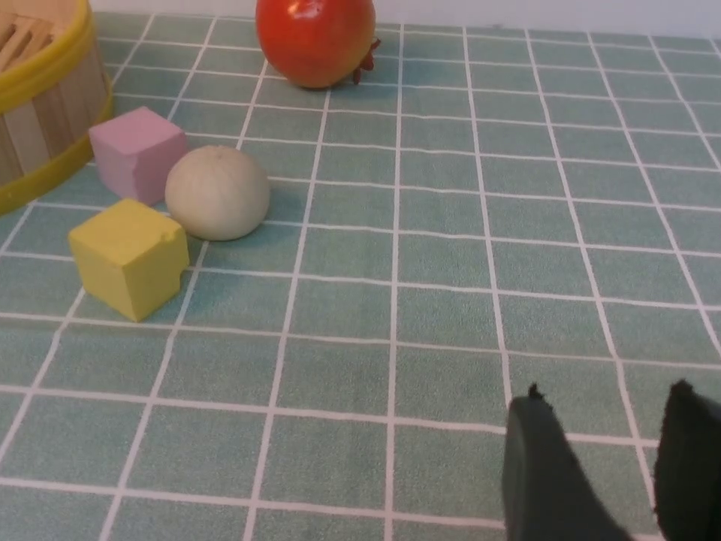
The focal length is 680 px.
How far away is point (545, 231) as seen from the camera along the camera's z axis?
368mm

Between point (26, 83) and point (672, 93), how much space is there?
413 millimetres

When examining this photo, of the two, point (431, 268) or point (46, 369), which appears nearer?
point (46, 369)

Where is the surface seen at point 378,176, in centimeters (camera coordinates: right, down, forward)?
(1.1, -5.5, 39.9)

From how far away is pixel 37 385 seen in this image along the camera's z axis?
27.8cm

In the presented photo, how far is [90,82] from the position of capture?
0.389 m

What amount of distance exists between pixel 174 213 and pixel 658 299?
0.239m

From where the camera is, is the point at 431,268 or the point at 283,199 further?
the point at 283,199

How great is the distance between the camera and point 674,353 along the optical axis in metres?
0.309

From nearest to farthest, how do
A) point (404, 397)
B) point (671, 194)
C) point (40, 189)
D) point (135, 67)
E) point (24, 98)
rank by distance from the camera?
point (404, 397), point (24, 98), point (40, 189), point (671, 194), point (135, 67)

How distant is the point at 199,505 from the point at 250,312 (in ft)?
0.318

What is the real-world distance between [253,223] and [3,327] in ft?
0.406

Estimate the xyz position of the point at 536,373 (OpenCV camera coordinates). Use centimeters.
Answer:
(7.6, 4.4, 29.6)

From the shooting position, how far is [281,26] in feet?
1.392

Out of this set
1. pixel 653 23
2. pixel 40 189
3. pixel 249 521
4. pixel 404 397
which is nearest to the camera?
pixel 249 521

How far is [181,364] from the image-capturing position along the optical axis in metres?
0.289

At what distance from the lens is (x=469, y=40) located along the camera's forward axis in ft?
1.763

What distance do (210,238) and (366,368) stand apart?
109 millimetres

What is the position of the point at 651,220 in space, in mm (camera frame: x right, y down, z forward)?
(159, -27, 380)

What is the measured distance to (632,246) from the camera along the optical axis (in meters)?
0.362

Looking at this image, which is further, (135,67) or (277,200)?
(135,67)

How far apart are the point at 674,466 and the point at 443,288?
0.223m

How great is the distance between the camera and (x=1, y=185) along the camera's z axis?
0.349 meters
